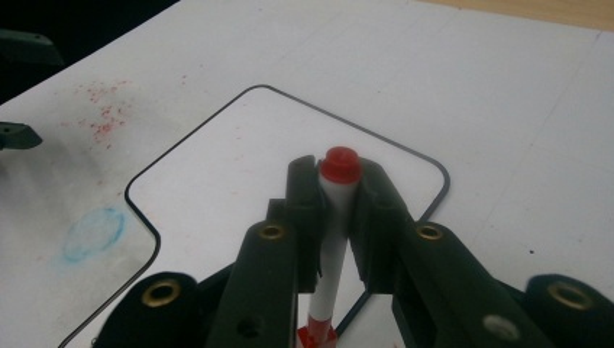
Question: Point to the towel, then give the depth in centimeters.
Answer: No towel in view, so I can't say.

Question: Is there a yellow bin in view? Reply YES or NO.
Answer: NO

Question: What is the distance between the camera and the white marker? A rough figure will do.
Answer: Approx. 10 centimeters

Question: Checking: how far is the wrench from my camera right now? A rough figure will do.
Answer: I can't find the wrench in this picture.

